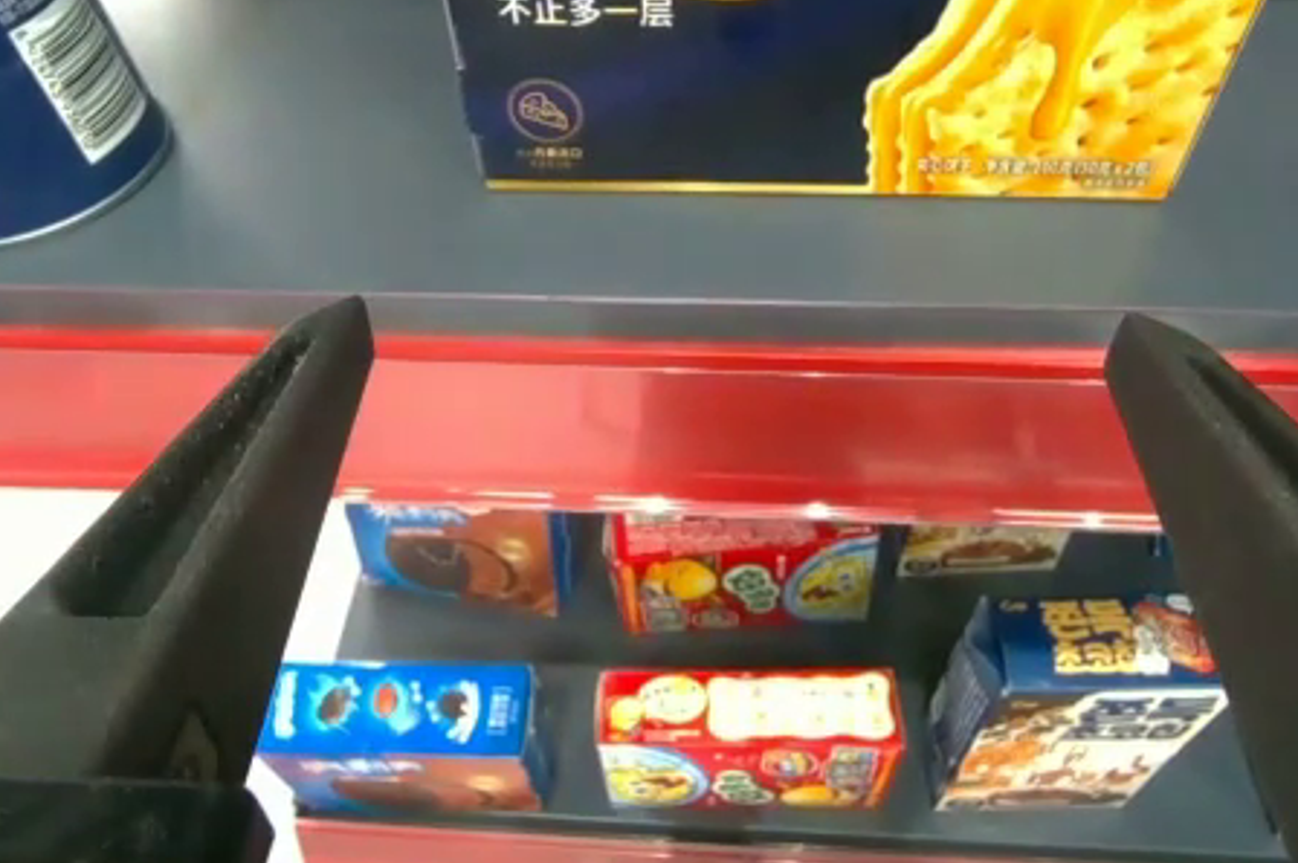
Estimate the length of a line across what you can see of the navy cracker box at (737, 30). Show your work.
Real span ≈ 14.9 cm
Endpoints: (453, 30), (1247, 30)
Apparent span = 1247 - 453 = 794 px
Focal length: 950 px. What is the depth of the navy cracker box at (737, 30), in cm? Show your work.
Distance = focal length · real span / apparent span = 950 · 14.9 / 794 = 17.8 cm
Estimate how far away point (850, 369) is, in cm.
18.3
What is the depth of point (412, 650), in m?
0.543
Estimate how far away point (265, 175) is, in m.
0.220
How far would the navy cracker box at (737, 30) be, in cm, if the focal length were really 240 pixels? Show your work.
Distance = focal length · real span / apparent span = 240 · 14.9 / 794 = 4.5 cm
